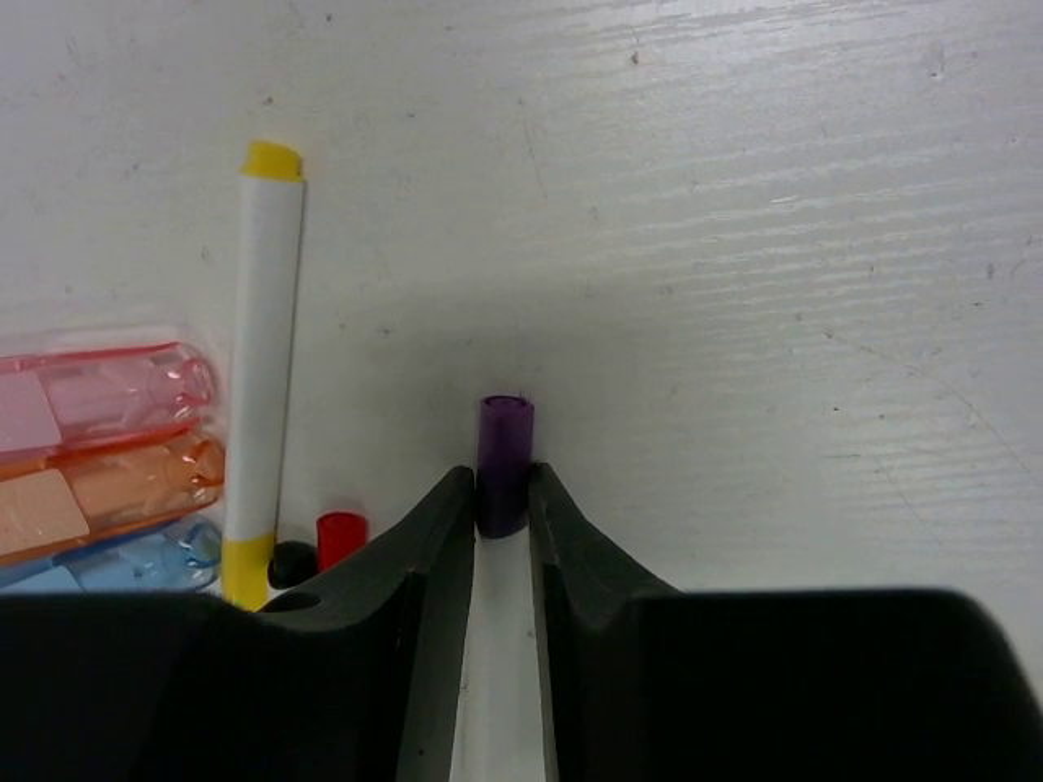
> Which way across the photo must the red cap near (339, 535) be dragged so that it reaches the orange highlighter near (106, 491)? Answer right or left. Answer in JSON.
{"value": "left"}
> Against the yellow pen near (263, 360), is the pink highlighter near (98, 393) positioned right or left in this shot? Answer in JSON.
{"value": "left"}
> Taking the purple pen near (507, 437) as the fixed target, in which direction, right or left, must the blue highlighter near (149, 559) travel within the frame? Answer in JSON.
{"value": "right"}
